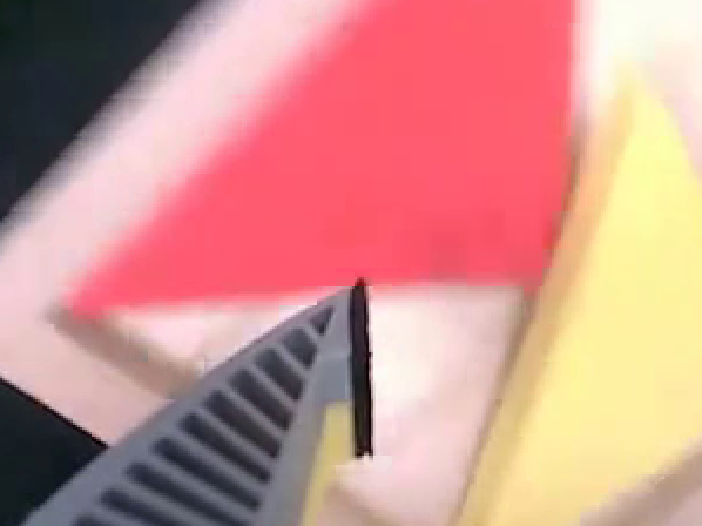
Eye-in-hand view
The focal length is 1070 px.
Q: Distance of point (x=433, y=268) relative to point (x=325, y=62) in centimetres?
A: 4 cm
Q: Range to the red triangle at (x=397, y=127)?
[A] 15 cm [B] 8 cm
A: A
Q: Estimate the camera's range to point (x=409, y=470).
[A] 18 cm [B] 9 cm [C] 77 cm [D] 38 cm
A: A
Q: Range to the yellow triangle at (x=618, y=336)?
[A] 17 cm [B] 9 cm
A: A
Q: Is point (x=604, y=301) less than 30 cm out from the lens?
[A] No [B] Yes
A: B
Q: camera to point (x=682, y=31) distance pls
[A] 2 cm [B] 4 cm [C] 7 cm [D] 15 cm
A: D
